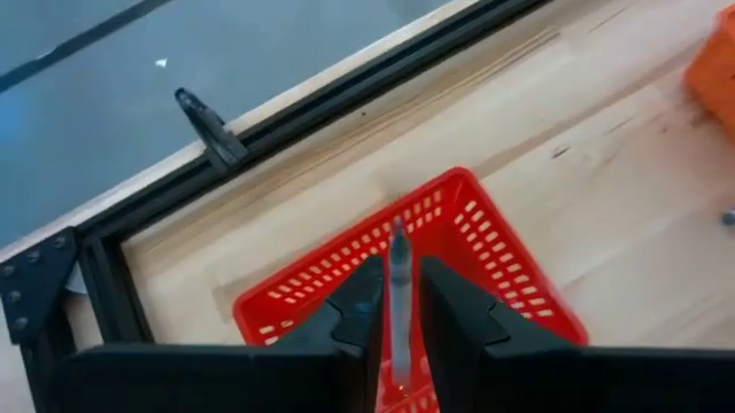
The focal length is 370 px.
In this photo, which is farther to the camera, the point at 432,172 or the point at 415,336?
the point at 432,172

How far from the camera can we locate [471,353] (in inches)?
2.54

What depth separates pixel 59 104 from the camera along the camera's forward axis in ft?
4.69

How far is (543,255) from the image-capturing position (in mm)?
245

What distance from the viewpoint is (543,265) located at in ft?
0.80

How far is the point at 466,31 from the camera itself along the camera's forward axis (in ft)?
0.91

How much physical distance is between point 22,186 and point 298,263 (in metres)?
1.69

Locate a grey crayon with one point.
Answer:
(397, 291)

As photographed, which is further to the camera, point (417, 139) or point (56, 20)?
point (56, 20)

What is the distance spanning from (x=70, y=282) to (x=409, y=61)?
289 millimetres

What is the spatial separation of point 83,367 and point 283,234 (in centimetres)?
23.7

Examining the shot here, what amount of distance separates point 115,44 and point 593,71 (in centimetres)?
177.6

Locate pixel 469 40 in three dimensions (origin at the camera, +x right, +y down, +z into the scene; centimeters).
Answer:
(7.7, -13.1, 28.7)

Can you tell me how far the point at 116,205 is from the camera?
10.57 inches

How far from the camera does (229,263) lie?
0.27 metres

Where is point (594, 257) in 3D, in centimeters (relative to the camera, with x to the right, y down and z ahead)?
(14.7, 3.1, 24.1)

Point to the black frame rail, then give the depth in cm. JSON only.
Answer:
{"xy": [287, 126], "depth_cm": 27.5}

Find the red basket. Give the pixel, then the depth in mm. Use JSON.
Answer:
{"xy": [482, 240], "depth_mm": 222}

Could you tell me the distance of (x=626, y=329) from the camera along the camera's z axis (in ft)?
0.75

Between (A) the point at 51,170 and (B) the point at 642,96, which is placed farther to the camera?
(A) the point at 51,170
